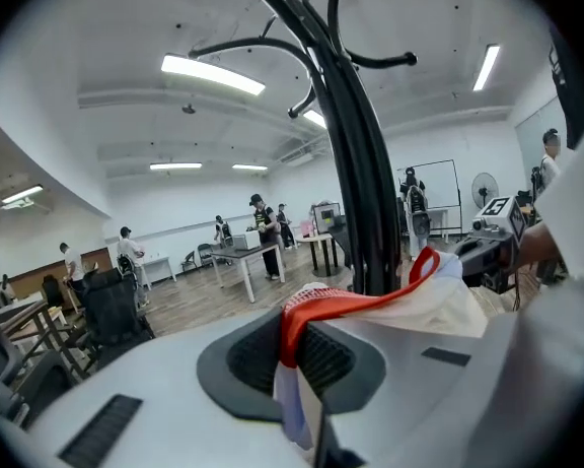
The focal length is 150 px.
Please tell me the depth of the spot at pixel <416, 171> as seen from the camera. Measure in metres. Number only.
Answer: 2.601
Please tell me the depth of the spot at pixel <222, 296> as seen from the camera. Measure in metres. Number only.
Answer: 2.364
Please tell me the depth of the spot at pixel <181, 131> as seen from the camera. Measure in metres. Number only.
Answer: 2.398
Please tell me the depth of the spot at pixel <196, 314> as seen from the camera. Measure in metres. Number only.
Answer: 1.880
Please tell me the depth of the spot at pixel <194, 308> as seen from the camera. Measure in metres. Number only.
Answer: 2.041
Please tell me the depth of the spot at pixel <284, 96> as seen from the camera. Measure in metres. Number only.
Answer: 2.467
